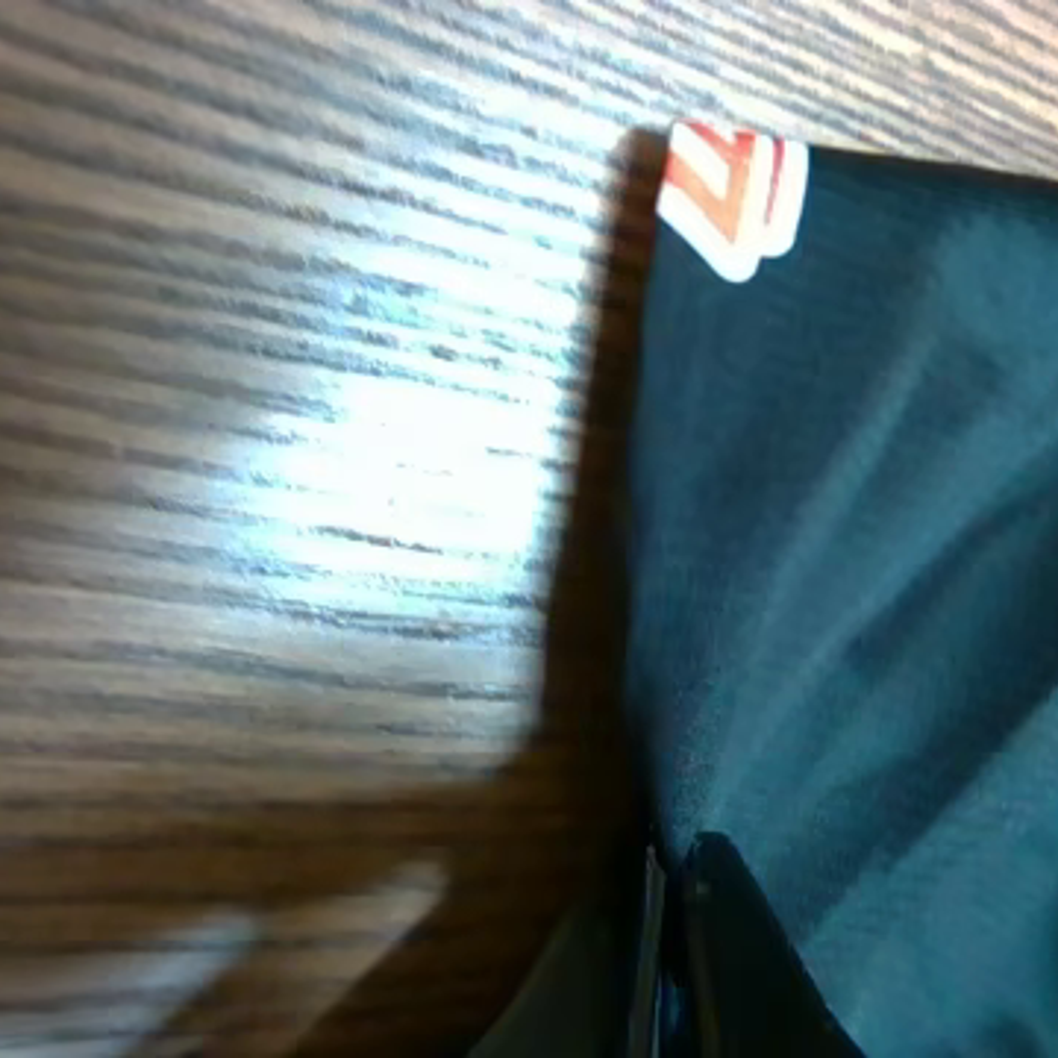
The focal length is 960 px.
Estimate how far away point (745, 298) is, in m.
0.103
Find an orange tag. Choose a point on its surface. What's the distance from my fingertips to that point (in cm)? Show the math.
Where the fingertips would meet: pixel (665, 869), depth: about 9.5 cm
Orange tag: pixel (730, 201), depth: about 10.1 cm
Forward = object depth - fingertip depth = 10.1 - 9.5 = 0.6 cm
Right of the fingertips: about 0.7 cm
Down from the fingertips: about -6.9 cm
Distance = sqrt(forward^2 + right^2 + down^2) = sqrt(0.6^2 + 0.7^2 + (-6.9)^2) = 7.0 cm
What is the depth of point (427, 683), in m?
0.098
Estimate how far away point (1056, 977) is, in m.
0.145
